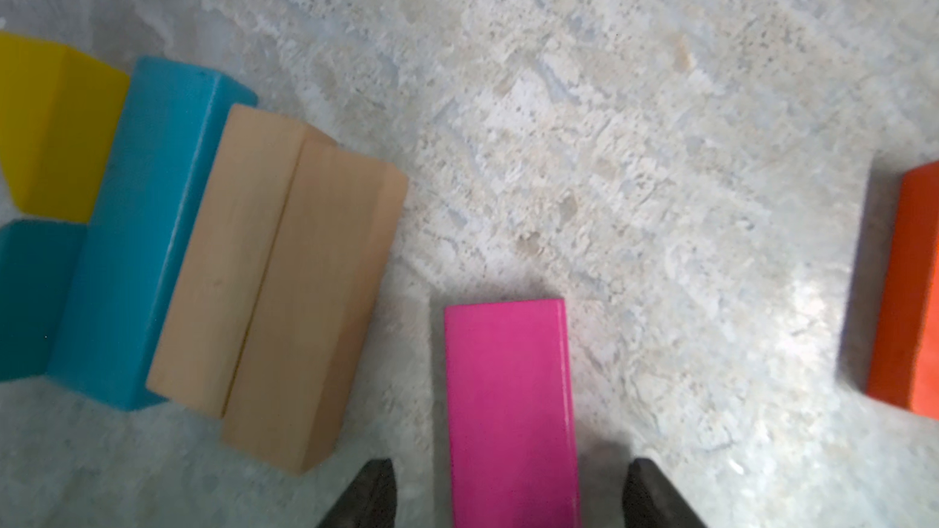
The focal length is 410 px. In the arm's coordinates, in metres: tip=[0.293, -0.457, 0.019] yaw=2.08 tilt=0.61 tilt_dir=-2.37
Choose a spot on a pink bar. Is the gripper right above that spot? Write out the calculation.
Pink bar: at (511, 418)
Spot straight below the gripper: (505, 477)
Offset right in the picture ≈ 0.003 m
Offset up in the picture ≈ 0.014 m
Picture right, in the arm's axes = (cos(yaw), sin(yaw)) = (cos(2.08), sin(2.08)) = (-0.487, 0.873)
Picture up, in the arm's axes = (-sin(yaw), cos(yaw)) = (-0.873, -0.487)
Move = offset right · picture right + offset up · picture up = 0.003 · (-0.487, 0.873) + 0.014 · (-0.873, -0.487) = (-0.014, -0.004) m
New position = tip + move = (0.293, -0.457) + (-0.014, -0.004) = (0.279, -0.461) m
Distance to move = √((-0.014)² + (-0.004)²) = 0.015 m
Lined up (within 0.02 m)? 0.015 < 0.02, so yes
